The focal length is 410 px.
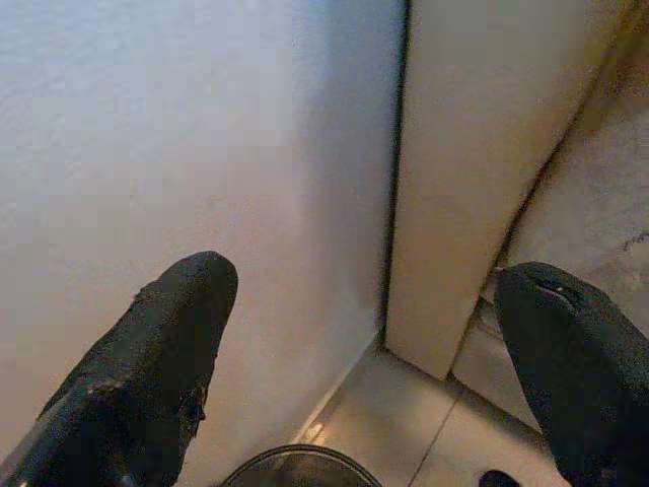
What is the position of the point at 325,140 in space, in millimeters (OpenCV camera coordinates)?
(-3, -91, 369)

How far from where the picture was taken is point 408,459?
72.2 centimetres

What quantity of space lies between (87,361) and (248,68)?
0.778 ft

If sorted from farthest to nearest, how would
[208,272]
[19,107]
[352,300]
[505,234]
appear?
[352,300] → [505,234] → [19,107] → [208,272]

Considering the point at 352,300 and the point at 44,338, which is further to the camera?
the point at 352,300

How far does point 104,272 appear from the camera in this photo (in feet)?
0.786

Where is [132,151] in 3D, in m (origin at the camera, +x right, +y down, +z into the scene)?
(-0.105, -0.049, 0.220)

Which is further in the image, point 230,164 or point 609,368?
point 230,164

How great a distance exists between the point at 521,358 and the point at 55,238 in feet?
0.710

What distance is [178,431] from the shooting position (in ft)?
0.228

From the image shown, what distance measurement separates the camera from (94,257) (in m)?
0.230

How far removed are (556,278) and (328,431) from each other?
0.759m

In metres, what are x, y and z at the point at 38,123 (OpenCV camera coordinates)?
(-0.125, -0.052, 0.177)

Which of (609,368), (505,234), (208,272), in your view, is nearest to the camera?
(609,368)

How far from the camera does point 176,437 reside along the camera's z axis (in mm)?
69

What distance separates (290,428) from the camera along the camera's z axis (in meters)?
0.675

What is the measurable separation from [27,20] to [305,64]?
182 mm

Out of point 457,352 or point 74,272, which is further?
point 457,352

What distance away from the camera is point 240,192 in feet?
1.017

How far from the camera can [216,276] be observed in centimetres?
9.1

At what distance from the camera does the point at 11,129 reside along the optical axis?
0.559 feet

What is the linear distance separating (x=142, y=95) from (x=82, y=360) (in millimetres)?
184

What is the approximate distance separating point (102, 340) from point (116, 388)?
0.013m
